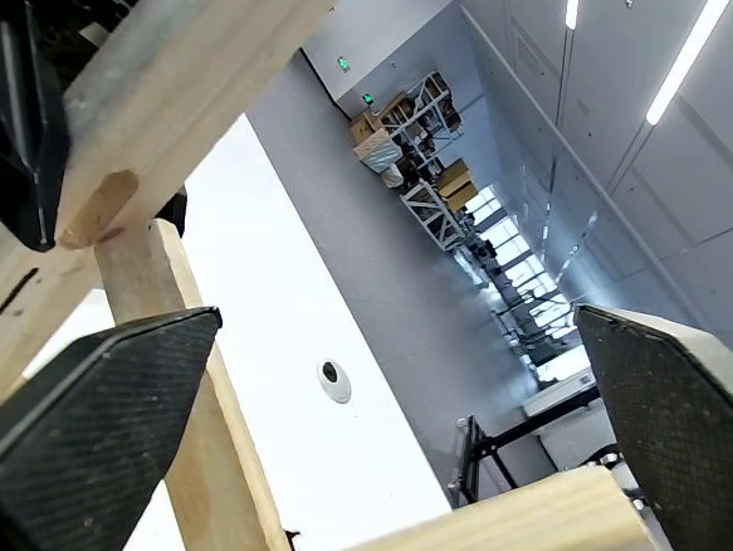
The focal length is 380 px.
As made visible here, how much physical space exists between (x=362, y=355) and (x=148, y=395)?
50.0 centimetres

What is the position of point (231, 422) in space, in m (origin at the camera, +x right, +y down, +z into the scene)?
(-0.042, 0.046, 0.120)

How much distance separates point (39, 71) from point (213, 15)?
51mm

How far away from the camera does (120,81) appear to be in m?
0.12

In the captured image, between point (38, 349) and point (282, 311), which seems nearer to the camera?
point (38, 349)

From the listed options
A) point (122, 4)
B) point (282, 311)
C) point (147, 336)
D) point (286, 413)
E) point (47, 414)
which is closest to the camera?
point (47, 414)

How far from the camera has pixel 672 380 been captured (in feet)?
0.20

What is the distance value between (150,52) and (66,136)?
0.113 ft

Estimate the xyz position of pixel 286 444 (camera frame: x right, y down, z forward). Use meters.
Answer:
(-0.071, 0.150, 0.336)

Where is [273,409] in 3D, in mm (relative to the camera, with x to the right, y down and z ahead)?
(-85, 123, 349)

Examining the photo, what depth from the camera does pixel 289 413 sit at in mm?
364

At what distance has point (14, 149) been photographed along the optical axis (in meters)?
0.10

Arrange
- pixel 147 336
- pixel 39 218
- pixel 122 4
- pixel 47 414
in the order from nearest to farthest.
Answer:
pixel 47 414, pixel 147 336, pixel 39 218, pixel 122 4

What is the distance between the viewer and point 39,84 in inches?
4.45

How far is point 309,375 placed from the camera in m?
0.42

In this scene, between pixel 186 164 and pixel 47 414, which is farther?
pixel 186 164

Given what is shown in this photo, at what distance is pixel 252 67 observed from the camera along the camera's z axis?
0.441ft

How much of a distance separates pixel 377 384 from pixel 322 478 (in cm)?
20.8

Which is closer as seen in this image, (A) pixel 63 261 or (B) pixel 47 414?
(B) pixel 47 414

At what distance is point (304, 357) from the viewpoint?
43.8 centimetres

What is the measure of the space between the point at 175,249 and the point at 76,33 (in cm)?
7.9

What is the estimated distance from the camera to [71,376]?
58mm

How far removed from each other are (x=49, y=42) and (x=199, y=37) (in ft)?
0.21
